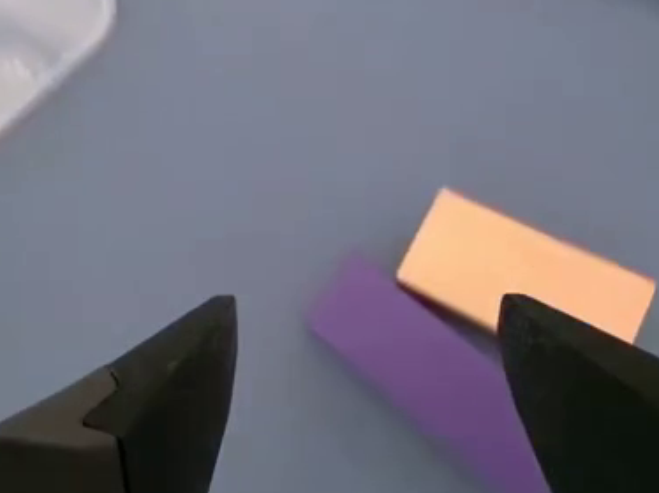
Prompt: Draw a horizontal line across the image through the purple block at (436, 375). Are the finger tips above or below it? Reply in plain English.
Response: The finger tips appear above the purple block at (436, 375) in the image.

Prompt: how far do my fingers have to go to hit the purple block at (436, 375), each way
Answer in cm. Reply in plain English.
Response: To bring the fingertips to the purple block at (436, 375), the gripper must move 2.4 centimeters right, 3.8 centimeters down and 3.4 centimeters forward.

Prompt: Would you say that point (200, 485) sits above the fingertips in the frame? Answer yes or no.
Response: No.

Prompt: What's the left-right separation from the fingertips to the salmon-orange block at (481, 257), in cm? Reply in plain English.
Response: The lateral move that lines the hand up with the salmon-orange block at (481, 257) is 3.7 centimeters right.

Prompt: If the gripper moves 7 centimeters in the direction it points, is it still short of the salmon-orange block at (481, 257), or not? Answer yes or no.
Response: No

